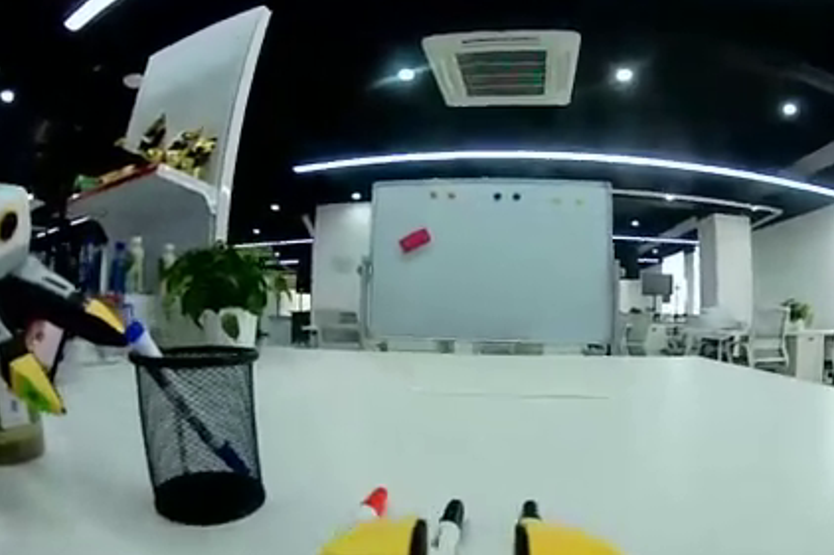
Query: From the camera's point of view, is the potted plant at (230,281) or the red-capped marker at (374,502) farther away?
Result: The potted plant.
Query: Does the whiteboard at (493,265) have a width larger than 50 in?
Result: No.
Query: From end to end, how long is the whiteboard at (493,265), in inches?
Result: 35.2 in.
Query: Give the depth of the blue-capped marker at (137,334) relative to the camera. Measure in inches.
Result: 6.9 in.
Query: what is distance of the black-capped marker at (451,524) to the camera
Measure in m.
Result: 0.195 m.
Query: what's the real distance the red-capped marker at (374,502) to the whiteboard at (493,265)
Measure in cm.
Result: 128.8 cm.
